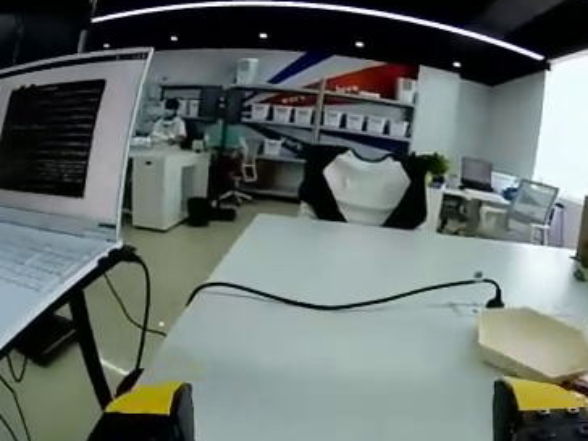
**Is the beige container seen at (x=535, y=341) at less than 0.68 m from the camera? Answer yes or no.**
yes

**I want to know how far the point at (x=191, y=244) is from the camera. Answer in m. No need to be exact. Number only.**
2.96

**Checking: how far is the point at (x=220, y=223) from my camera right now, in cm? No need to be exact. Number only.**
372

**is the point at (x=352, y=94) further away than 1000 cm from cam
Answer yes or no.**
no

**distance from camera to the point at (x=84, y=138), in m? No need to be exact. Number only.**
0.37

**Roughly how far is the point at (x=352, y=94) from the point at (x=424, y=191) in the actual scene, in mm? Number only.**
4029

